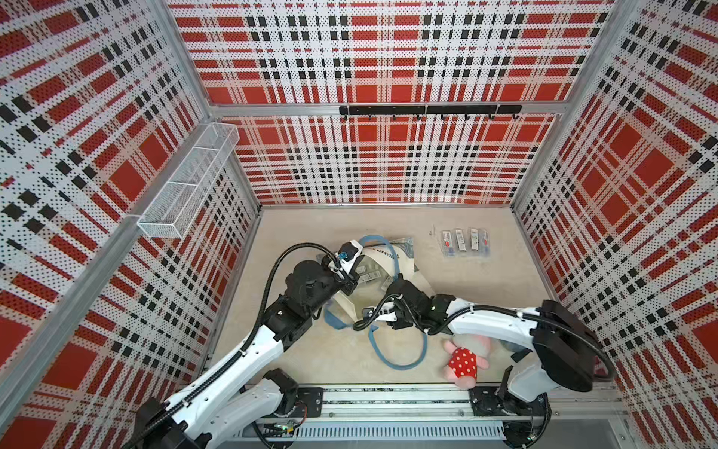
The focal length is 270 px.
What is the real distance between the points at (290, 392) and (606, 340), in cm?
89.1
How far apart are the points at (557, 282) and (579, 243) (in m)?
0.18
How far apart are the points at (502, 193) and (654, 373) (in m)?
0.77
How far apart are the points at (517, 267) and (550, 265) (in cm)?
13.0
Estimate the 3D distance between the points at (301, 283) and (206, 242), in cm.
59.1
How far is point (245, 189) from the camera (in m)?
1.15
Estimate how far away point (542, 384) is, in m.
0.54
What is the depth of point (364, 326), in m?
0.61
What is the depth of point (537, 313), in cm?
47.6
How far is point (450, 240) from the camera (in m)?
1.09
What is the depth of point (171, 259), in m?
0.77
